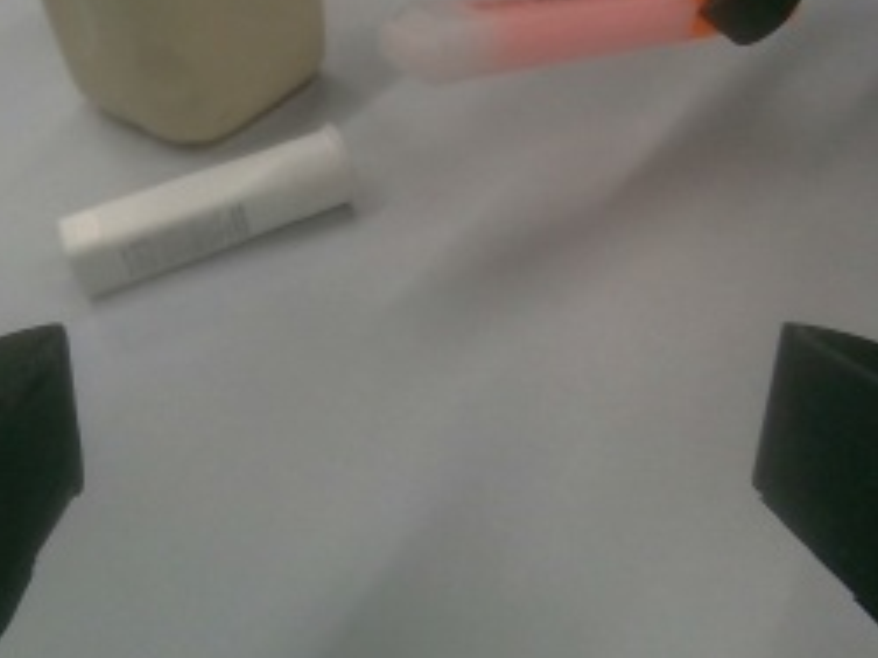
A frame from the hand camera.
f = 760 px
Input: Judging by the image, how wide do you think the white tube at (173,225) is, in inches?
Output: 0.9 inches
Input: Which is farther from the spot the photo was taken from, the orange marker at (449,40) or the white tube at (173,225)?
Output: The white tube
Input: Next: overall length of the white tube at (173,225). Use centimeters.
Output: 8.6 centimeters
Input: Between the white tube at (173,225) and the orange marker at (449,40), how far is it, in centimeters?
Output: 9.5 centimeters
